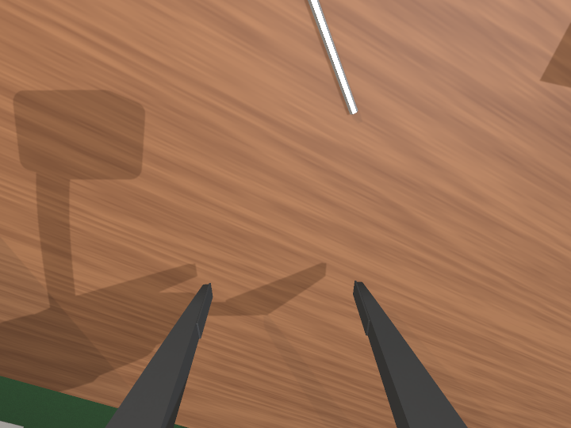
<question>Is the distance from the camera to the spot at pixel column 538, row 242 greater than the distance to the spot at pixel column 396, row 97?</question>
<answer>Yep.</answer>
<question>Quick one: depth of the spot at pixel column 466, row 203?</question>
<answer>Roughly 16.5 cm.</answer>
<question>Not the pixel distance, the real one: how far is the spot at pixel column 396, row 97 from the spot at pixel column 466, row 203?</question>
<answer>Roughly 7.3 cm.</answer>
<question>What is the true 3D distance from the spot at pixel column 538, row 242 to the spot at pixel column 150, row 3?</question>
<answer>Roughly 23.8 cm.</answer>
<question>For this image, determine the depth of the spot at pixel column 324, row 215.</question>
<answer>Roughly 17.0 cm.</answer>
